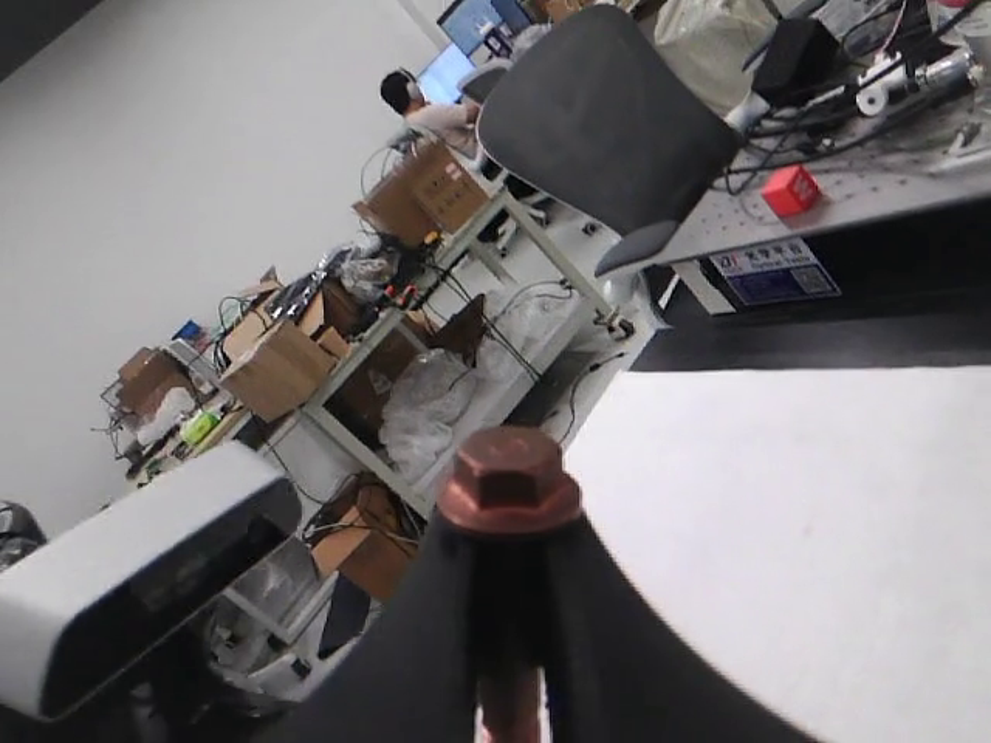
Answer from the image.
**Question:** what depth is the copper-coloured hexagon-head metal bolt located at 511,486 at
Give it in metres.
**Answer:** 0.101 metres.

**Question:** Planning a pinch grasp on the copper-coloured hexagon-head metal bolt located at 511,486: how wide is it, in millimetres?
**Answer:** 18 millimetres.

